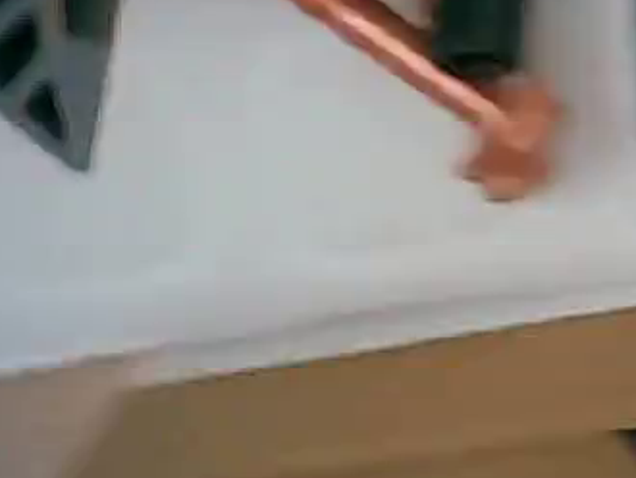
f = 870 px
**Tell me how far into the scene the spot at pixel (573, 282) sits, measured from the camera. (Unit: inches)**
9.3 inches

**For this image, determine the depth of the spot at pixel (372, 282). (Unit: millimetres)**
247 millimetres

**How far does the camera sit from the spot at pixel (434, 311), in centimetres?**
24.6 centimetres

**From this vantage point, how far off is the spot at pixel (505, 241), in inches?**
9.3 inches

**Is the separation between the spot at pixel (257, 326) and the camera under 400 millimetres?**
yes

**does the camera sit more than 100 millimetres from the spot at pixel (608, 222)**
yes

